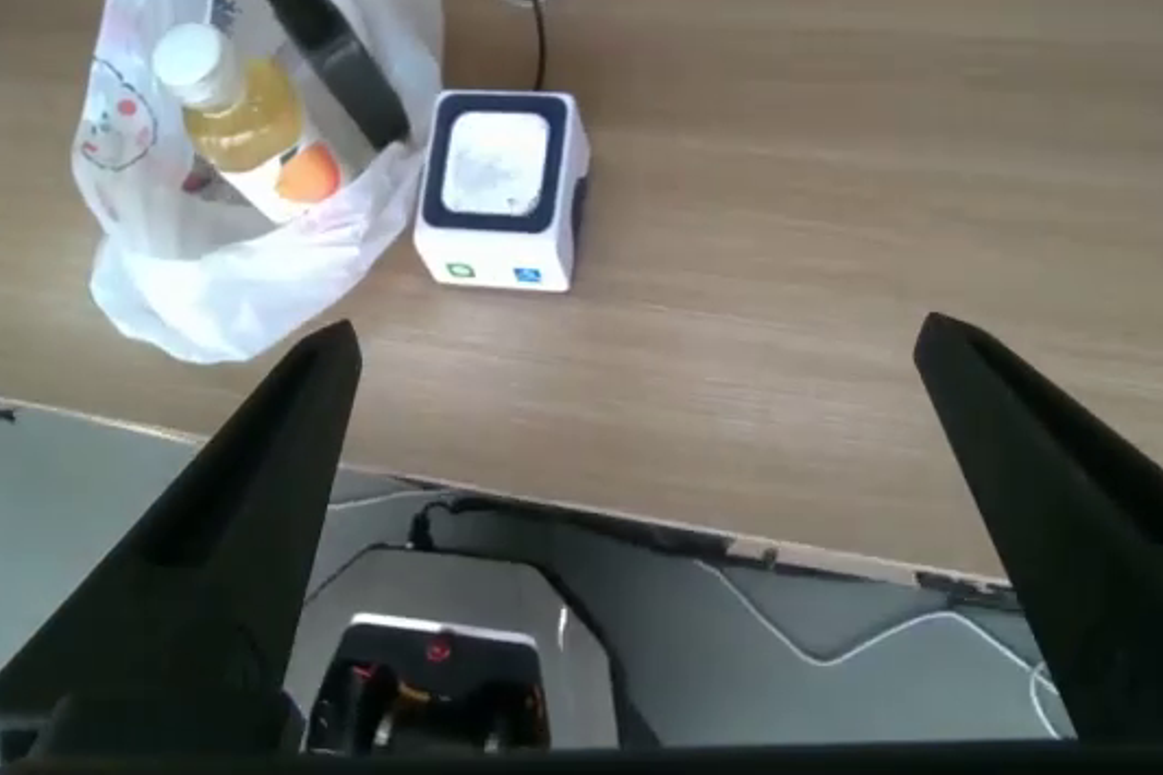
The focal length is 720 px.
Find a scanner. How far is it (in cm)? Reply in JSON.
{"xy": [500, 186], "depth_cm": 43.2}
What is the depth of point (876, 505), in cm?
41.0
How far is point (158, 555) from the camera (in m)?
0.077
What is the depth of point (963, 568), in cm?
39.8
